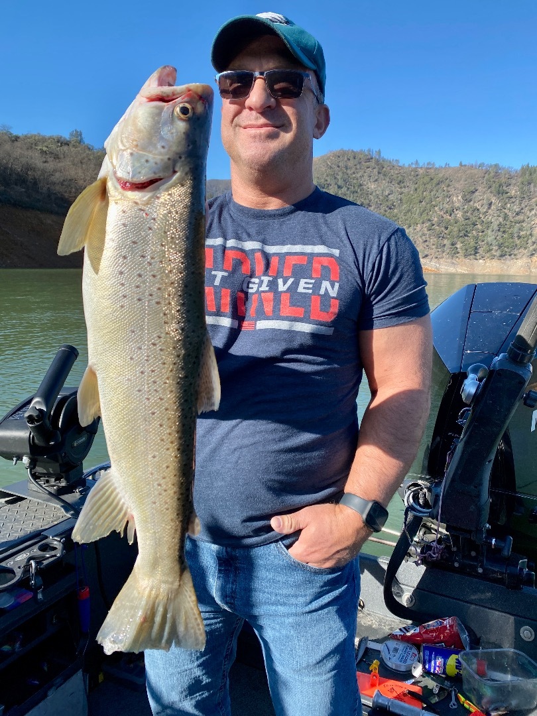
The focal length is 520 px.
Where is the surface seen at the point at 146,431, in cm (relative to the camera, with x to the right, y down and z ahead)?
(-36, 22, 154)

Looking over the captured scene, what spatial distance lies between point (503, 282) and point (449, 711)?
8.92 feet

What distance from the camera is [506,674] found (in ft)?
8.75

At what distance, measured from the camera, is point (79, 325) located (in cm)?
2023

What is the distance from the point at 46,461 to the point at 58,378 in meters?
0.41

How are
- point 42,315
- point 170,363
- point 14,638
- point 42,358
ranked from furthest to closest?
point 42,315 > point 42,358 > point 14,638 > point 170,363

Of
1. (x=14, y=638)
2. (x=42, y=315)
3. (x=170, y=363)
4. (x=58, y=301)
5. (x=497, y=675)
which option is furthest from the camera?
(x=58, y=301)

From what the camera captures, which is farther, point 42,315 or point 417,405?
point 42,315

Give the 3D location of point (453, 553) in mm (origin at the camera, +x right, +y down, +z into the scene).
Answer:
(1065, 1130, 3025)

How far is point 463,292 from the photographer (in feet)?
12.9

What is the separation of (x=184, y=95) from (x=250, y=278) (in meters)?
0.59

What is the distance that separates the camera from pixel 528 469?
3.08 m

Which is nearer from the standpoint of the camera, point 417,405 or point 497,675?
point 417,405

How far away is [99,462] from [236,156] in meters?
7.45

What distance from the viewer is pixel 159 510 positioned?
159cm

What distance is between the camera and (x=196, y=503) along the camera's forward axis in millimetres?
1801

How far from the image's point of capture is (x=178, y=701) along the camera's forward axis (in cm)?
184

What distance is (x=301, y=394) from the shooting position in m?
1.71

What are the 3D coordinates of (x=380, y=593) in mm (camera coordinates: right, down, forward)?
(724, 1526, 3398)

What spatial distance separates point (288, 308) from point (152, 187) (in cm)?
55

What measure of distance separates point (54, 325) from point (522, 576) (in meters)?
19.8

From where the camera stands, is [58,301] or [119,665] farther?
[58,301]

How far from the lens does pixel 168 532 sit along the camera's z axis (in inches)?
63.2
